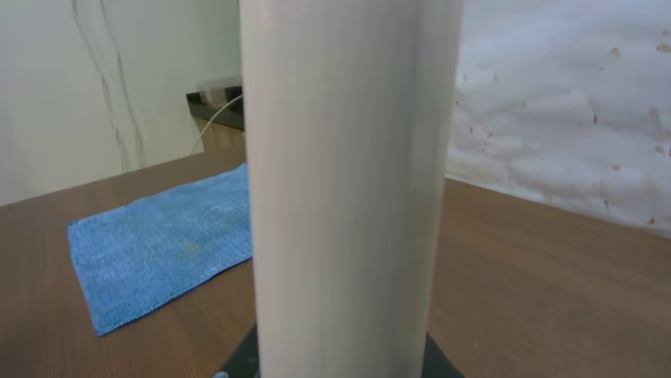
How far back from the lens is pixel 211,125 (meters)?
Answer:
1.334 m.
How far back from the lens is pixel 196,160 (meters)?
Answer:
0.757 m.
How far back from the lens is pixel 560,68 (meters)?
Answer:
0.386 m.
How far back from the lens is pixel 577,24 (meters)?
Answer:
0.364 m.
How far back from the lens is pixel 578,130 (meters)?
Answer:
0.389 m.
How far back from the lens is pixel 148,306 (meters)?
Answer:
0.330 m.
